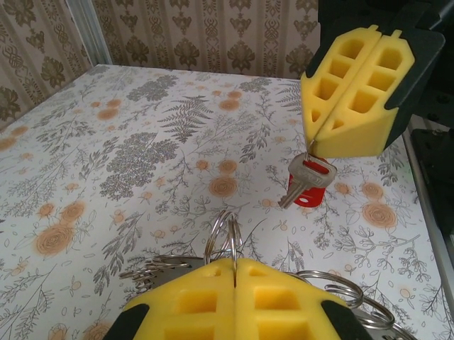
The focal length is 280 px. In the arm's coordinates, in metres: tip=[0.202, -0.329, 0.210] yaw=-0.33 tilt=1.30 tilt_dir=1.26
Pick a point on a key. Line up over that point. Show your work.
Key: at (306, 185)
Spot straight below the gripper: below the image
Offset right in the image ≈ 0.041 m
Offset up in the image ≈ 0.064 m
Image right, in the arm's axes = (cos(yaw), sin(yaw)) = (cos(-0.33), sin(-0.33)) = (0.946, -0.324)
Image up, in the arm's axes = (-sin(yaw), cos(yaw)) = (0.324, 0.946)
Move = offset right × image right + offset up × image up = 0.041 × (0.946, -0.324) + 0.064 × (0.324, 0.946) = (0.060, 0.047) m
Goal = tip + move = (0.202, -0.329) + (0.060, 0.047) = (0.262, -0.282) m
Distance to move = √(0.060² + 0.047²) = 0.076 m
Lined up already (within 0.02 m)? 0.076 ≥ 0.02, so no
